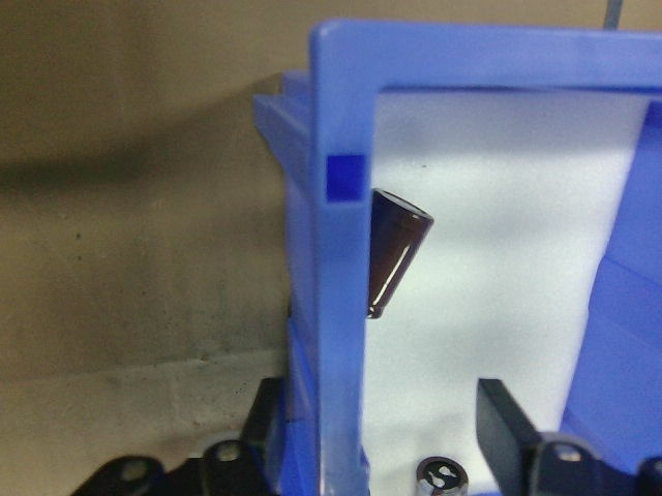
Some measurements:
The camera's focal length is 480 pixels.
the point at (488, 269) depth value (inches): 11
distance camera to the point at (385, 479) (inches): 13
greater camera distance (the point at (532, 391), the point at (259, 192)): point at (532, 391)
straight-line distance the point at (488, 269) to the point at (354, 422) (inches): 7
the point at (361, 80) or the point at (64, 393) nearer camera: point at (361, 80)
